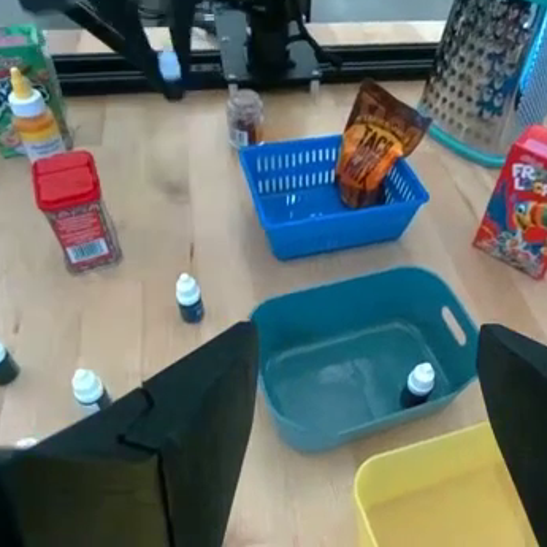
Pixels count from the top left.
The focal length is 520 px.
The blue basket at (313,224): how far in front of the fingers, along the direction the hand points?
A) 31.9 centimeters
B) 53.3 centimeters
A)

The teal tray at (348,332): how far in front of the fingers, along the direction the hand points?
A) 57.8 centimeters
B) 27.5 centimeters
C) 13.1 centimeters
B)

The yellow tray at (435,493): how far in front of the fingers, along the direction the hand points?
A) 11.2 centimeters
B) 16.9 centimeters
B)

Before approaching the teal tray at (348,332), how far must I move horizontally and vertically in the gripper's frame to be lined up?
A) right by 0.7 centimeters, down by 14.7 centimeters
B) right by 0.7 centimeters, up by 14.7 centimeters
A)

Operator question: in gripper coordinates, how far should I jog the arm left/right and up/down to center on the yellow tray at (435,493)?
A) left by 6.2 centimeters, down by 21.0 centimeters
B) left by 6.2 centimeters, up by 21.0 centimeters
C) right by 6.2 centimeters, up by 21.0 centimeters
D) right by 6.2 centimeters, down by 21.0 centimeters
D)

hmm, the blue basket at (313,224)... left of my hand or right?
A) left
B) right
A)

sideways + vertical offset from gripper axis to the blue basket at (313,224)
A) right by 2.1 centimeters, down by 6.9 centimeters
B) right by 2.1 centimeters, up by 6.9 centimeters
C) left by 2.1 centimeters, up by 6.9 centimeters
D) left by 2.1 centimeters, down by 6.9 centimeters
D)

